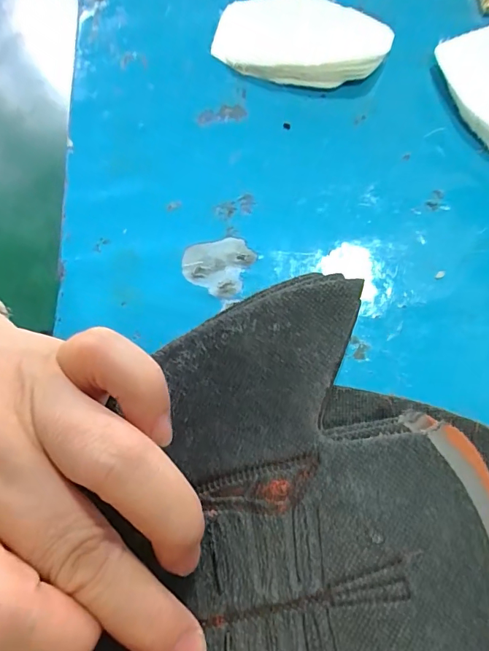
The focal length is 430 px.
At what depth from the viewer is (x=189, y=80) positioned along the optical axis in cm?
28.8

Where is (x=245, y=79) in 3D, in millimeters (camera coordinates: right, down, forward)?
(2, -141, 280)

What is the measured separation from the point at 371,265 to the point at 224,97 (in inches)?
5.51

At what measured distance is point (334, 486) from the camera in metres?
0.131

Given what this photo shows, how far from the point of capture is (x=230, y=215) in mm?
237

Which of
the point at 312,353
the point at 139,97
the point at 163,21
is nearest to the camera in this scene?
the point at 312,353

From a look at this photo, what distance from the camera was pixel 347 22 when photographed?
29.2cm

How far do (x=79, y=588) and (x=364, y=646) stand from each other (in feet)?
0.270

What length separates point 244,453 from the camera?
0.138 metres

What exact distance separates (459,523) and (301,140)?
0.214 metres

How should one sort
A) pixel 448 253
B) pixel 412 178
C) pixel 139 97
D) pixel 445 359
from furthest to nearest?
pixel 139 97, pixel 412 178, pixel 448 253, pixel 445 359

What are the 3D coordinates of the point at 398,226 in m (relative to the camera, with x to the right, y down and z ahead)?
(0.080, -0.049, 0.227)

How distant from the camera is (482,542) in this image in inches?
4.81

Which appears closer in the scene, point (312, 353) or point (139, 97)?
point (312, 353)

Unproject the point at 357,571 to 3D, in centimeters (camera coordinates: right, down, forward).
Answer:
(3.5, 7.6, 12.0)

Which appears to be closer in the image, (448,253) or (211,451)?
(211,451)

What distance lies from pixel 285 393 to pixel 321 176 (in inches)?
5.74

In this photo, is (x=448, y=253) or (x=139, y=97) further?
(x=139, y=97)

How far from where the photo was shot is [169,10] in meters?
0.318

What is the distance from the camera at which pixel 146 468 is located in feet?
0.342

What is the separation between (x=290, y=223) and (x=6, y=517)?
7.26 inches

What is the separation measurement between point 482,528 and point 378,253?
0.137 metres

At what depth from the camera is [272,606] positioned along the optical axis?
0.119 metres
